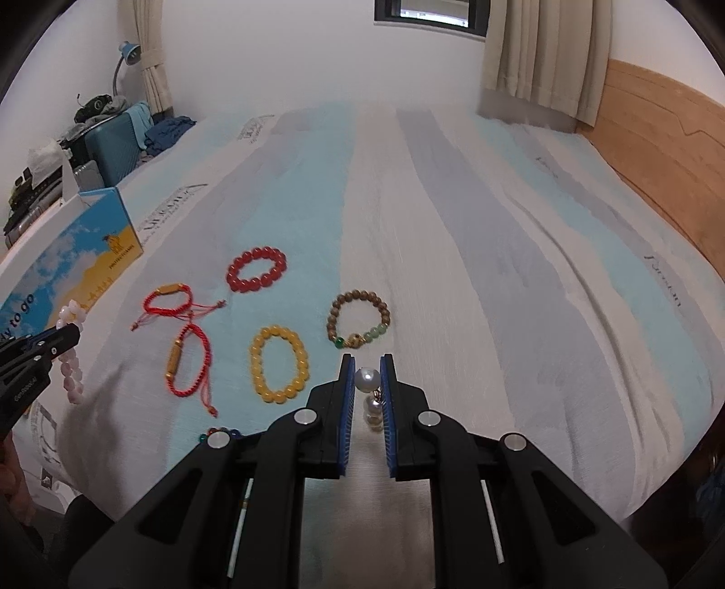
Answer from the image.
The spot at pixel 177,341 and the bed located at 453,227 sit about 38 cm from each other.
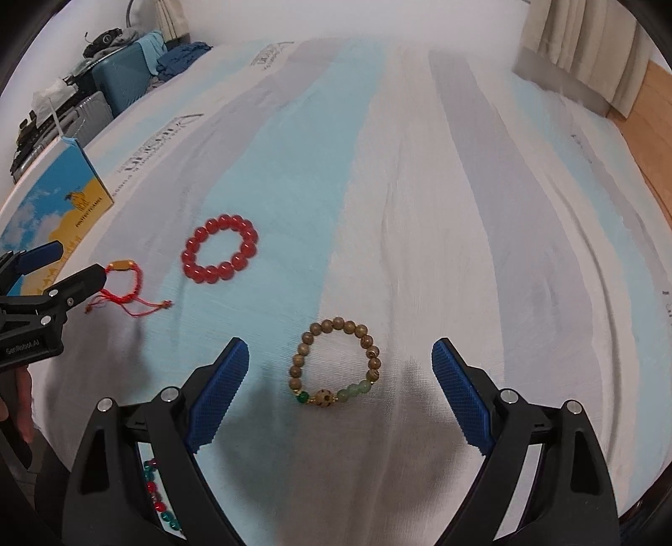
The spot at pixel 496,95 and the spot at pixel 444,468 sit about 82 cm from each other.
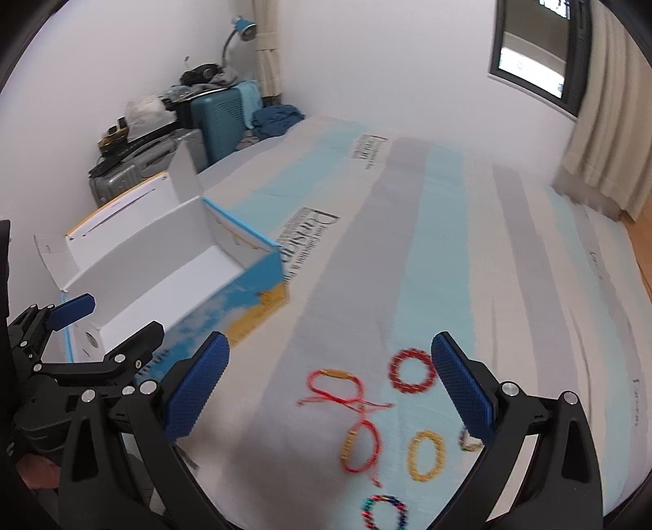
The bed located at 448,228 and the spot at pixel 490,334 sit about 31 cm from each other.
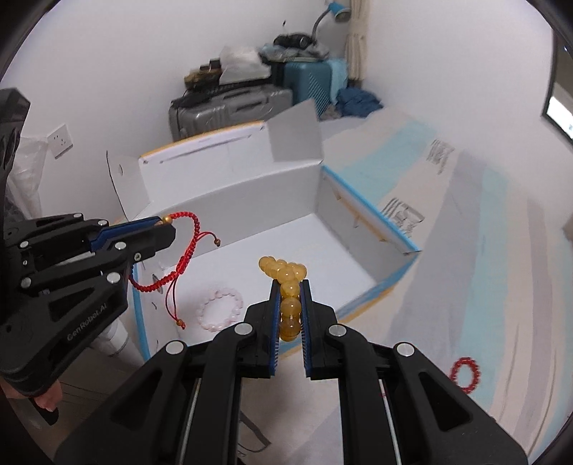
The grey suitcase located at 229,107 and the spot at pixel 174,149 sit about 27 cm from each other.
